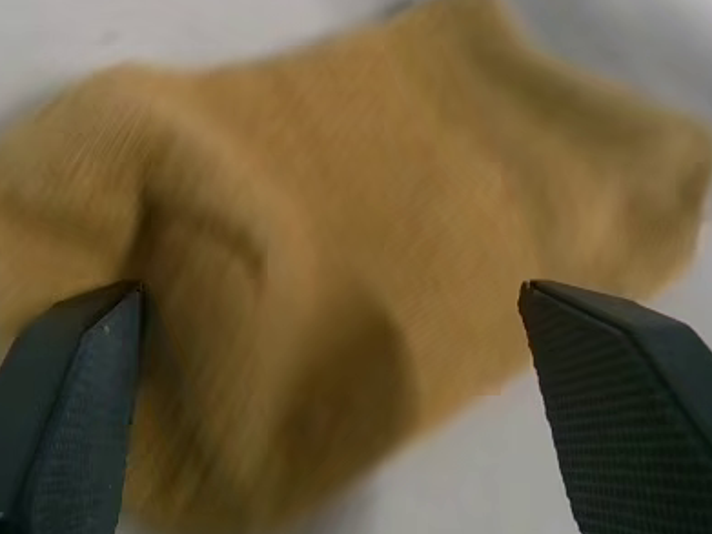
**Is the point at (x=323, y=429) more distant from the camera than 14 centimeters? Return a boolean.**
False

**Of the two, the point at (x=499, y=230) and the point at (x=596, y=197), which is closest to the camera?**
The point at (x=499, y=230)

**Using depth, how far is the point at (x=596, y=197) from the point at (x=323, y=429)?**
9.2 centimeters

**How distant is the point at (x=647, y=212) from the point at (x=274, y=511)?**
11.9 centimeters

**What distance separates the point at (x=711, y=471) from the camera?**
6.6 centimeters

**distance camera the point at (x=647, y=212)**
17.4 centimeters

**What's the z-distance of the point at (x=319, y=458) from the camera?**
10.0 centimeters

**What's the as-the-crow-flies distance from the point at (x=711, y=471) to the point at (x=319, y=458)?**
5.0 centimeters

